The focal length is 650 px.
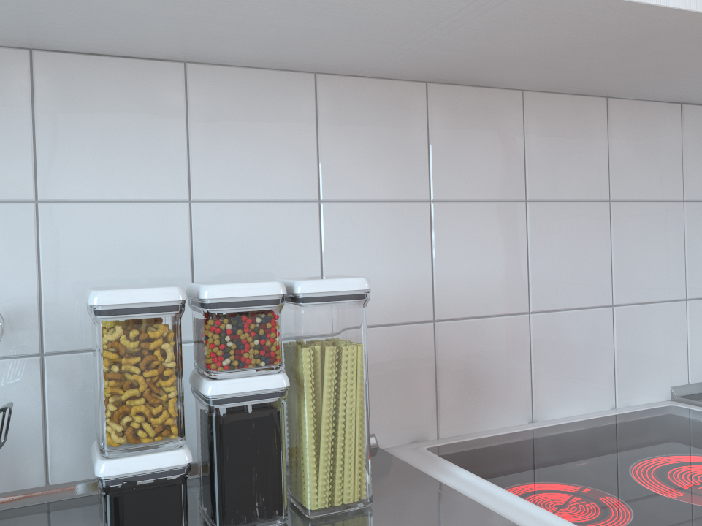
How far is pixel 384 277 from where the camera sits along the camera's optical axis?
98 cm

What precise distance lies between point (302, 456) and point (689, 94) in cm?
96

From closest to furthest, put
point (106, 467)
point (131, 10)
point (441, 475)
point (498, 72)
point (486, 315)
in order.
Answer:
point (106, 467), point (131, 10), point (441, 475), point (498, 72), point (486, 315)

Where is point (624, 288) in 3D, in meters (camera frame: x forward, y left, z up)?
(1.19, -0.49, -0.05)

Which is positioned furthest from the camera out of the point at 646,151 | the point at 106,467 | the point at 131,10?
the point at 646,151

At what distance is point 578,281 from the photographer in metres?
1.14

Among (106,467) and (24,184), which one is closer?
(106,467)

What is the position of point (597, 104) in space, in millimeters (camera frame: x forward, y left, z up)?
(1159, -433, 278)

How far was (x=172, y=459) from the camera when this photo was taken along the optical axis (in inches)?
24.8

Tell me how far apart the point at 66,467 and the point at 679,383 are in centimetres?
107

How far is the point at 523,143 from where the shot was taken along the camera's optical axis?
109cm

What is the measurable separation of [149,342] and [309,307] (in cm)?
17

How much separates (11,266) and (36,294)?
0.04m

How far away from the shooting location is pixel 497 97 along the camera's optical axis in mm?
1065

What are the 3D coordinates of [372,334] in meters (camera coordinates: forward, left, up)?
(0.97, -0.03, -0.11)

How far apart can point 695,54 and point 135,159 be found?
782 mm

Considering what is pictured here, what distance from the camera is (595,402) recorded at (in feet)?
3.80

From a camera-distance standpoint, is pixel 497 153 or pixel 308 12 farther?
pixel 497 153

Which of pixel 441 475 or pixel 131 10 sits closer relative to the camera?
pixel 131 10

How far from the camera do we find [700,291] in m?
1.27

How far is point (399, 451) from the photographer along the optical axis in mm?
950

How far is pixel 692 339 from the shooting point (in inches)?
49.7

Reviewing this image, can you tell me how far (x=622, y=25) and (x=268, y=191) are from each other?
488mm
